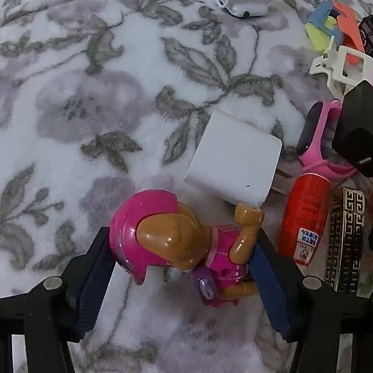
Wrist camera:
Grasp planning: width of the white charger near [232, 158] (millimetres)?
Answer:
Approx. 42 millimetres.
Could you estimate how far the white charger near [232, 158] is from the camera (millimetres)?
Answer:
Approx. 129 millimetres.
